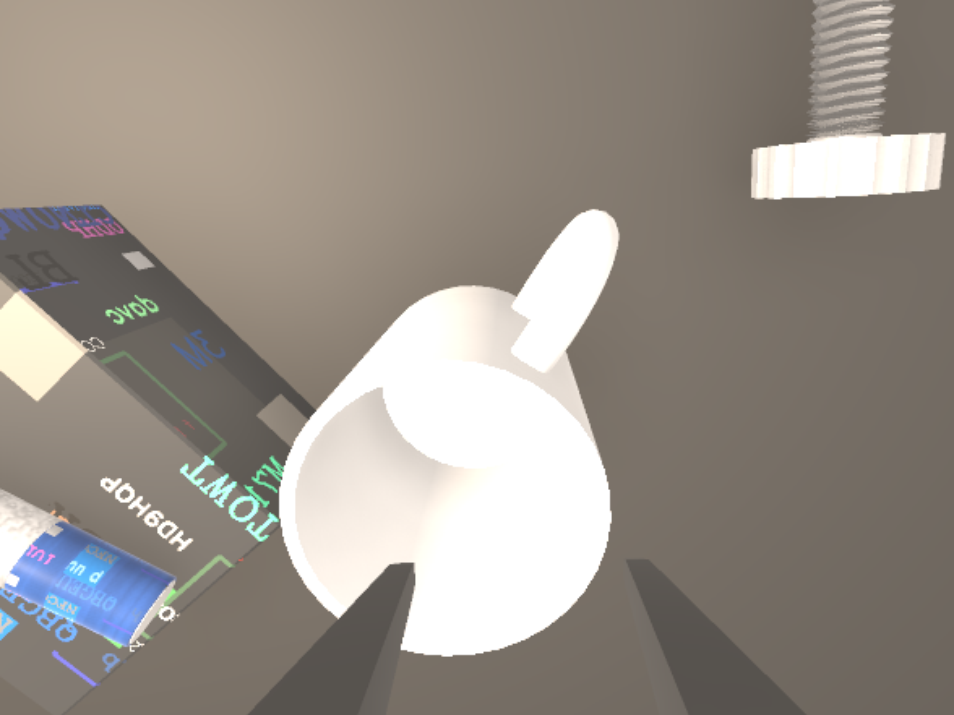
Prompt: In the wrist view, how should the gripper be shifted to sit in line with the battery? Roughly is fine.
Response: 106 mm to the left; 22 mm down

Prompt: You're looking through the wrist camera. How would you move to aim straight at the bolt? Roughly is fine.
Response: 90 mm to the right; 93 mm up

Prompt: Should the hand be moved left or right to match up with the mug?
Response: left

